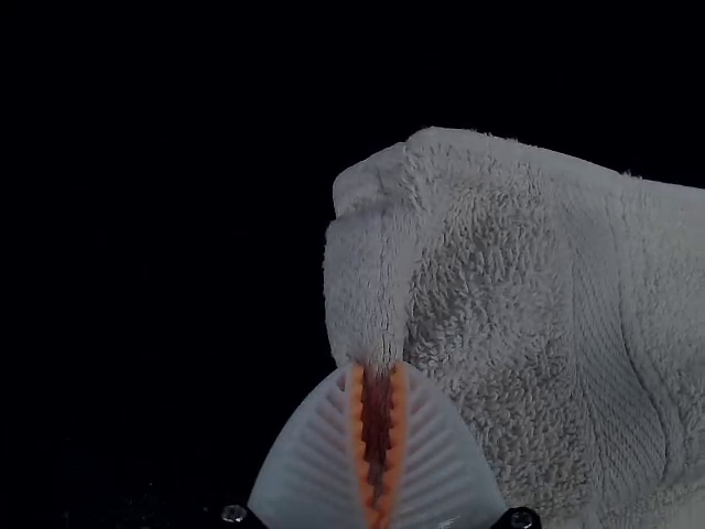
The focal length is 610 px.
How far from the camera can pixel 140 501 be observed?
0.541 ft

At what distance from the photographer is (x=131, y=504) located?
0.16 metres
